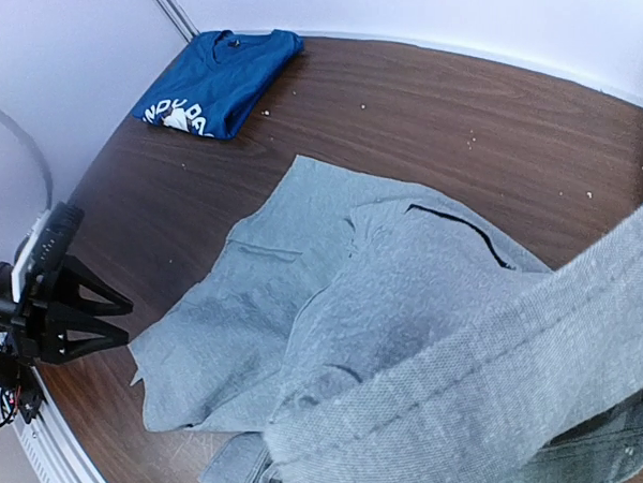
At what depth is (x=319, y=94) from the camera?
18.15 inches

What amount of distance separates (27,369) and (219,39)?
668mm

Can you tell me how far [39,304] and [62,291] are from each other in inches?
1.89

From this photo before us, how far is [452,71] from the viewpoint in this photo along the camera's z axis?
407 mm

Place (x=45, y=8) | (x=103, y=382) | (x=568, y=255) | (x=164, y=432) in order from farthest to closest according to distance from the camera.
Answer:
(x=45, y=8) > (x=103, y=382) > (x=164, y=432) > (x=568, y=255)

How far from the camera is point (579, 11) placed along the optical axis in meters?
0.280

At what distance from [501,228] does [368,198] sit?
0.136 meters

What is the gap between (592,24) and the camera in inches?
11.12

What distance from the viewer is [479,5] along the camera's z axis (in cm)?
35.8

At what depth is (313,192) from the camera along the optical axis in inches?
15.47

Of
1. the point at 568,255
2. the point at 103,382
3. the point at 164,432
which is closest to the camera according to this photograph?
the point at 568,255

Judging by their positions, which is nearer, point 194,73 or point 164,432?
point 164,432

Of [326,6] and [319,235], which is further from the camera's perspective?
[326,6]

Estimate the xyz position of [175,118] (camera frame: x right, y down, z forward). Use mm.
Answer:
(-227, -191, 513)

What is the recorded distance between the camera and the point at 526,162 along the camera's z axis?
32.6cm

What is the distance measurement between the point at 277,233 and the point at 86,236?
36.6 centimetres

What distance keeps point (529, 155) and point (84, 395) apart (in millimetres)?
614

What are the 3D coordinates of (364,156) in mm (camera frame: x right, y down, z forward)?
(48, -94, 393)

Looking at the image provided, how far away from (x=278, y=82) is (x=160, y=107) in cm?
20.6

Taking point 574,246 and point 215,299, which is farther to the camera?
point 215,299

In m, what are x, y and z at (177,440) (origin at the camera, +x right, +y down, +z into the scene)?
(-0.151, 0.209, 0.322)

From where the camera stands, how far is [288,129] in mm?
451

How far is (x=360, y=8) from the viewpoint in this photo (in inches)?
18.20
